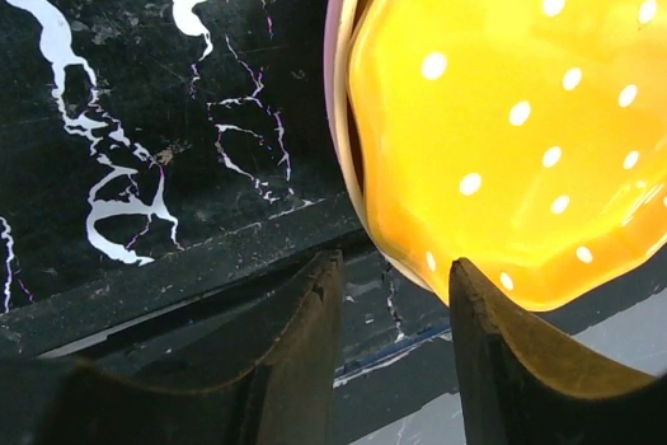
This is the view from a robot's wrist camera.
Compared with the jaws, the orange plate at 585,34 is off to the right.
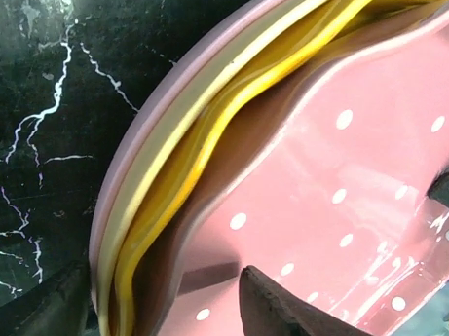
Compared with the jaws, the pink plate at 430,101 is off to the right.
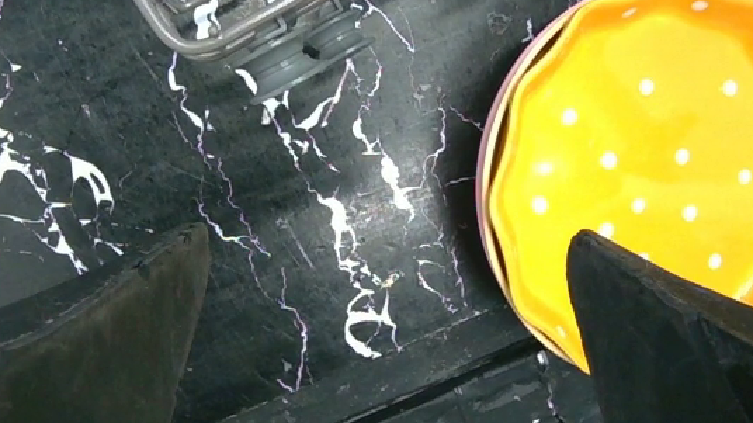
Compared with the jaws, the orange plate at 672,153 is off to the right.
